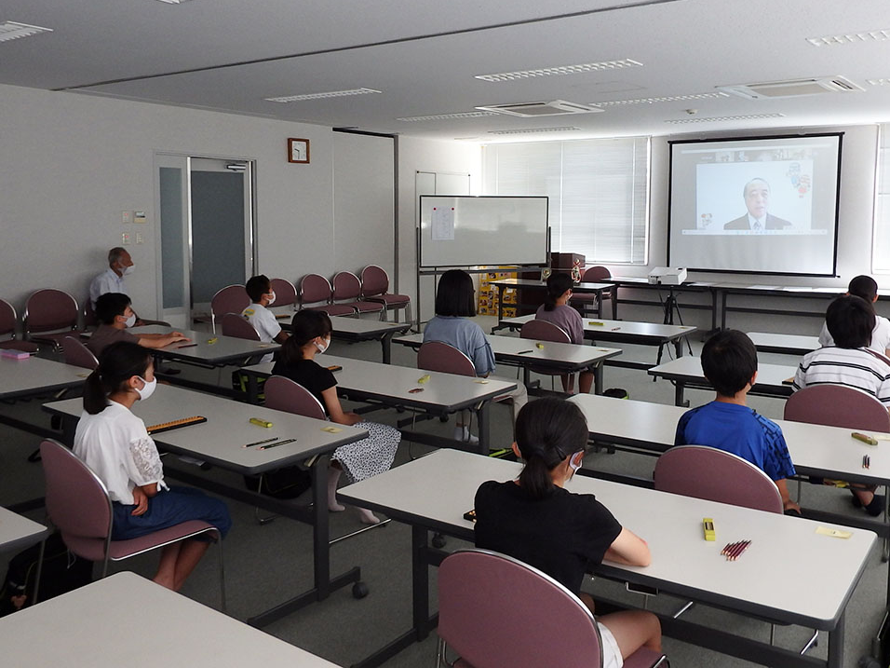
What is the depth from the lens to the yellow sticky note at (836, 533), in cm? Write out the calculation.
Opposite edges: (815, 529), (851, 536)
Physical size across the line of sight ~ 10.8 cm
Size in the image = sqrt((851 - 815)**2 + (536 - 529)**2) = 37 px
Focal length ~ 750 px
Depth = focal length * physical size / size in the image = 750 * 10.8 / 37 = 218.9 cm
